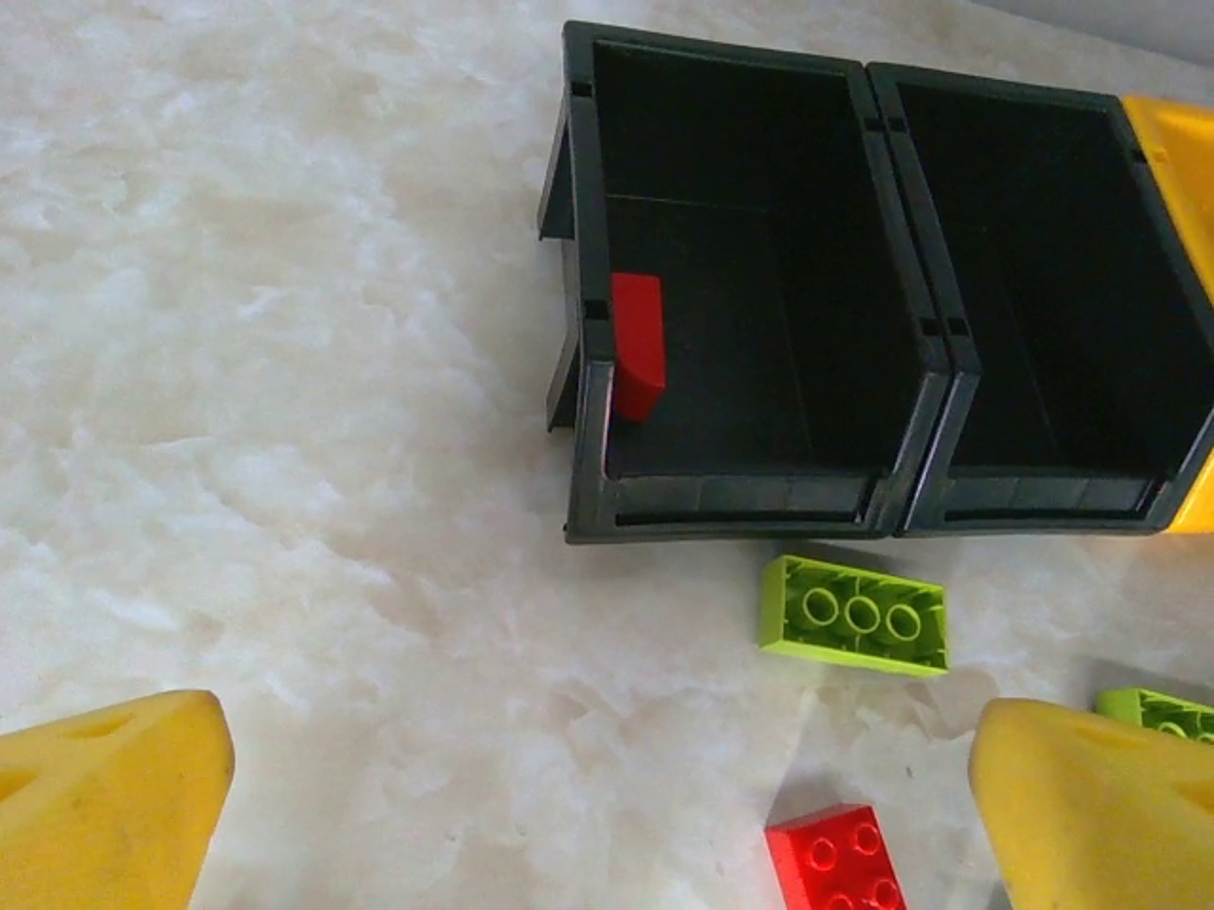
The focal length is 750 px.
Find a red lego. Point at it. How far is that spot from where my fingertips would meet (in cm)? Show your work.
Where the fingertips would meet: at (600, 733), depth ≈ 9.4 cm
Red lego: at (634, 292), depth ≈ 28.1 cm
Ahead = object depth − fingertip depth = 28.1 − 9.4 = 18.7 cm
Right of the fingertips ≈ 1.4 cm
Down from the fingertips ≈ -9.8 cm
Total distance = √(ahead² + right² + down²) = √(18.7² + 1.4² + (-9.8)²) = 21.2 cm
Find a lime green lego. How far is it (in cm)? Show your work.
Location: (837, 615)
Opposite edges: (763, 600), (944, 633)
Span in pixels = √((944 − 763)² + (633 − 600)²) = 184 px
Real span ≈ 6.7 cm
Depth = focal length × real span / span in pixels = 750 × 6.7 / 184 = 27.3 cm
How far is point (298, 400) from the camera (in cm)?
27.5
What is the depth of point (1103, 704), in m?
0.288
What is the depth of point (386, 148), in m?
0.327
